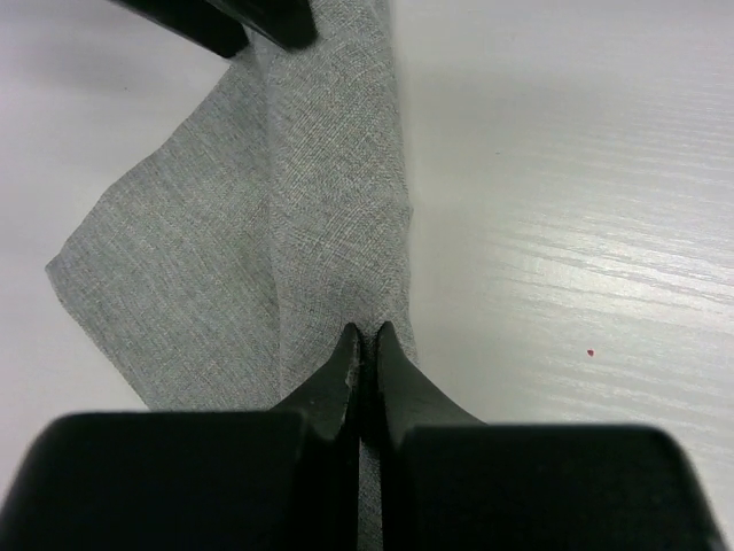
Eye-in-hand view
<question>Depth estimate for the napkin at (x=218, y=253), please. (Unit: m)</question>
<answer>0.192 m</answer>
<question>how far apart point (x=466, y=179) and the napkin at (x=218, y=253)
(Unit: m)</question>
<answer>0.107 m</answer>
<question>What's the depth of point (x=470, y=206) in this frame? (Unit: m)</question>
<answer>0.169 m</answer>
